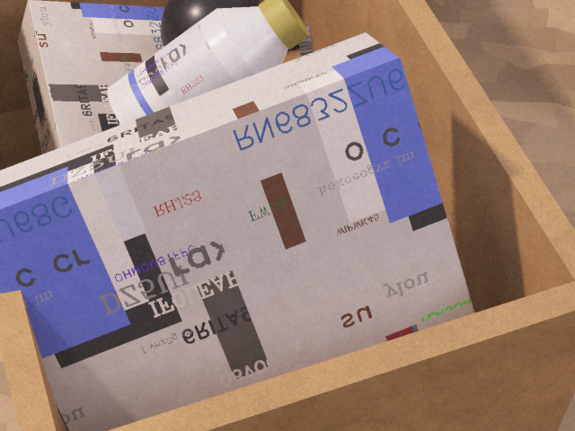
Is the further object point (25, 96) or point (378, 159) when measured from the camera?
point (25, 96)

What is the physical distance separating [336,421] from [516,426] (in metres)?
0.128

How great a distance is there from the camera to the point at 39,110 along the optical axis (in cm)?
64.5

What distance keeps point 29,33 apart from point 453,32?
327 mm

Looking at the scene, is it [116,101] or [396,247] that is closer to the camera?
[396,247]

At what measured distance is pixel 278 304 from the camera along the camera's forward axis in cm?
49.8

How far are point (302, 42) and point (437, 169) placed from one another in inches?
4.21

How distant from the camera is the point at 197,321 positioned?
49.3cm

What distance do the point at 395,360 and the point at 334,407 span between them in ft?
0.109

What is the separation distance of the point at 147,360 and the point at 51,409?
61mm

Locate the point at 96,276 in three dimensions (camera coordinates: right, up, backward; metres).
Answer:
(-0.085, -0.027, -0.476)

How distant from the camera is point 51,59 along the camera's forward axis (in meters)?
0.640

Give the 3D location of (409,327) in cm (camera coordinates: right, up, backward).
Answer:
(5.9, -5.4, -51.6)

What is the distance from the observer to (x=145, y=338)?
1.613 feet

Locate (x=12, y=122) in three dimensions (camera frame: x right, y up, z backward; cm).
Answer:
(-19.5, 6.6, -75.7)

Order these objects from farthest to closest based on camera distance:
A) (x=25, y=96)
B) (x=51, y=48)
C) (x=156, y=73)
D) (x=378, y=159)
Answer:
1. (x=25, y=96)
2. (x=51, y=48)
3. (x=156, y=73)
4. (x=378, y=159)

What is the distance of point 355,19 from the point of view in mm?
666

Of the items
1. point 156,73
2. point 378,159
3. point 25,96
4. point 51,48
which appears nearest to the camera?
point 378,159

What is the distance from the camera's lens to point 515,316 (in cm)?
46.3

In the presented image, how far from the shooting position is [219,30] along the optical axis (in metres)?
0.574

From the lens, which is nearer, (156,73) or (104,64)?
(156,73)

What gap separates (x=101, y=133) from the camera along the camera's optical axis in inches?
20.12

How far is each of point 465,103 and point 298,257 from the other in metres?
0.123
